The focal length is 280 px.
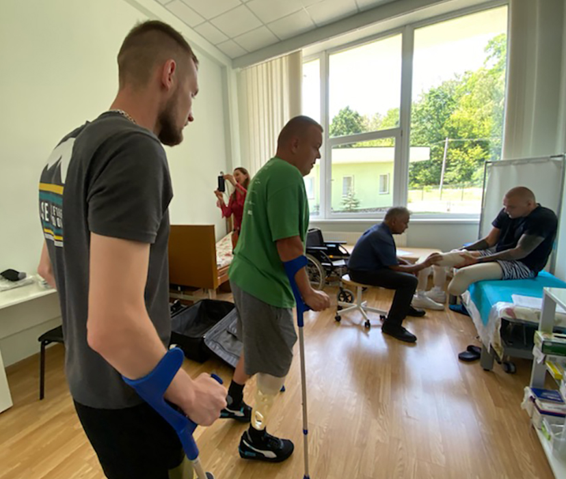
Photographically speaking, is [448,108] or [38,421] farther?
[448,108]

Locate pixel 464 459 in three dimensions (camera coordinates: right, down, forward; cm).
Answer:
(84, 103, 132)

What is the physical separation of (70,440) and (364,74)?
16.5 ft

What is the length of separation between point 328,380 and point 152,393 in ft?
5.52

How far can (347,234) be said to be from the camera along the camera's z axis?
4.37m

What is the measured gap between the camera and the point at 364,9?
11.7 ft

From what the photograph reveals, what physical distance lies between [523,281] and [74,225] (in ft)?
10.0

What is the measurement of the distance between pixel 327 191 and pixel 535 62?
2.70m

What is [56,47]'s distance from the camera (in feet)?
7.74

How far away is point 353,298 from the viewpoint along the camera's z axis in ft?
10.9

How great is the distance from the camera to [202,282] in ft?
8.58

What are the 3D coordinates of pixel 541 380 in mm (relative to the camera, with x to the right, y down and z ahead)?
(1382, 759, 1540)

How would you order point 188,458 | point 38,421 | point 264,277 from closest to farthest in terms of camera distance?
point 188,458 < point 264,277 < point 38,421

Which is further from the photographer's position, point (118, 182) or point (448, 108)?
point (448, 108)

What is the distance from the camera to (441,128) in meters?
3.84

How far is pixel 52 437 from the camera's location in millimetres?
1457

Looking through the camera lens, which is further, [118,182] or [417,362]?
[417,362]

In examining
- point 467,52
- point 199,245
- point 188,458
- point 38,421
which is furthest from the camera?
point 467,52

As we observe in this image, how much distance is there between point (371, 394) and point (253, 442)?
818 millimetres

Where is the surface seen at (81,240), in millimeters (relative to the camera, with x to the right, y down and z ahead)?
(-344, 2, 473)

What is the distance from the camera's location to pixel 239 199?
338 centimetres

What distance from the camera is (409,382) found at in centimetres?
186

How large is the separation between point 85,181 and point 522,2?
4590 mm
